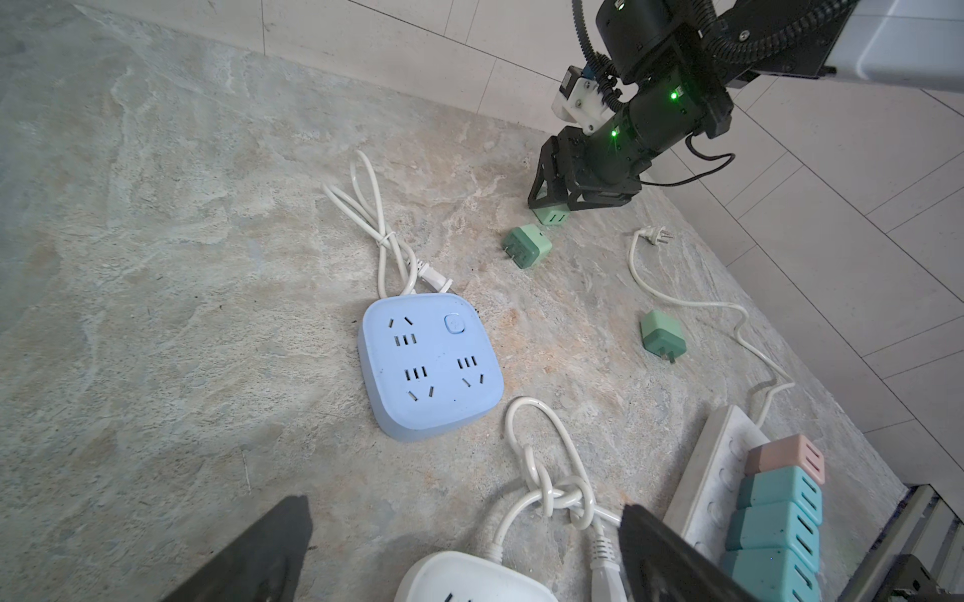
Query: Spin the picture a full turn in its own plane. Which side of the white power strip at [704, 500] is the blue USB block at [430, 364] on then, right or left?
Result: left
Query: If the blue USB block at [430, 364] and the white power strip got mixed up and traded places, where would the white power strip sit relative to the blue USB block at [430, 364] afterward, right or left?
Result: left
